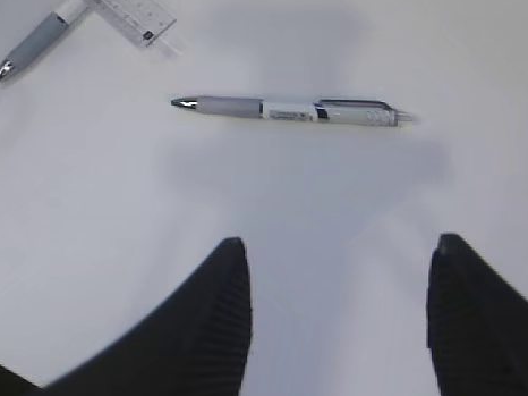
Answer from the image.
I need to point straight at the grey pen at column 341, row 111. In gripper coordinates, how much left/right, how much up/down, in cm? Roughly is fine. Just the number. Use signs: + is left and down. [-1, +5]
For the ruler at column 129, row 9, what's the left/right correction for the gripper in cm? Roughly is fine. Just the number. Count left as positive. +13
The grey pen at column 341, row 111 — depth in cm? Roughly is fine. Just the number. 34
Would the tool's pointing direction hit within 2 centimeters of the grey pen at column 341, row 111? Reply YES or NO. NO
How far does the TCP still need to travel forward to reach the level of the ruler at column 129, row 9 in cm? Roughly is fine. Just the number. 26
